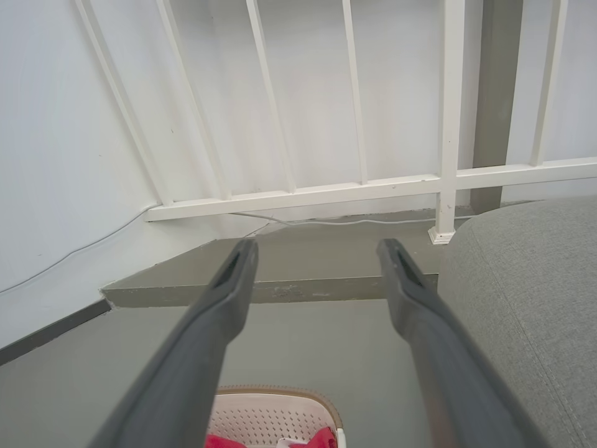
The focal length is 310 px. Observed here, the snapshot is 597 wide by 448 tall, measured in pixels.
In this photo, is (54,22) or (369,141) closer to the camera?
(54,22)

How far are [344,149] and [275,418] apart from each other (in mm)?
763

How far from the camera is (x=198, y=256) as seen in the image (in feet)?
3.26

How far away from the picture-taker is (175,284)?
2.893 feet

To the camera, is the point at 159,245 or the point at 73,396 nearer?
the point at 73,396

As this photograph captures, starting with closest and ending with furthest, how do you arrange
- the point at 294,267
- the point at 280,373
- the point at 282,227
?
the point at 280,373, the point at 294,267, the point at 282,227

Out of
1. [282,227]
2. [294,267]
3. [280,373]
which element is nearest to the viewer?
[280,373]

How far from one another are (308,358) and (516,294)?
1.514ft

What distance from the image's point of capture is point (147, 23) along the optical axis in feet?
2.53

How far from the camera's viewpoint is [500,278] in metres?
0.33

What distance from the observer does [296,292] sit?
794 millimetres

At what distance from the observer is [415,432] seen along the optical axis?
48.0 cm

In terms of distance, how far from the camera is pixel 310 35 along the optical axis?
836 millimetres

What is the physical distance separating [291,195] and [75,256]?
63.3 centimetres

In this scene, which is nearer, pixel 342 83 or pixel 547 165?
pixel 547 165

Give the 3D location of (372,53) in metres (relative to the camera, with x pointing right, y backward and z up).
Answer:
(0.206, -0.831, 0.472)

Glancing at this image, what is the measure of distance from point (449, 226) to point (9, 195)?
1101 millimetres

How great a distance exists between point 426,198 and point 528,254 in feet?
2.13

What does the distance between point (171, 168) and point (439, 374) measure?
970 mm

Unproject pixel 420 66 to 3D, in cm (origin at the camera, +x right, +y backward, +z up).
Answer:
(33.7, -82.2, 43.6)

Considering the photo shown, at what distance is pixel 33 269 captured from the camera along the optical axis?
2.660ft

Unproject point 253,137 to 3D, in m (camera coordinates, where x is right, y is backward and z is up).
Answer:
(-0.147, -1.009, 0.286)

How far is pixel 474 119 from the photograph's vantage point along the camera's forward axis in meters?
0.89
